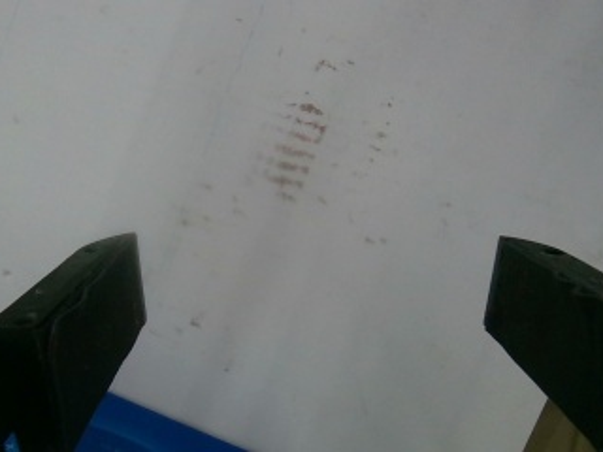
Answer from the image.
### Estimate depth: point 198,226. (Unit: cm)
~30.2 cm

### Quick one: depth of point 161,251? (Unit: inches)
~11.9 in

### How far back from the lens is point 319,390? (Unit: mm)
~305 mm

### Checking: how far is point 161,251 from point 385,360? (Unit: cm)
~18.5 cm

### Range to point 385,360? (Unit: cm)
~30.4 cm

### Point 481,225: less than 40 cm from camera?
yes

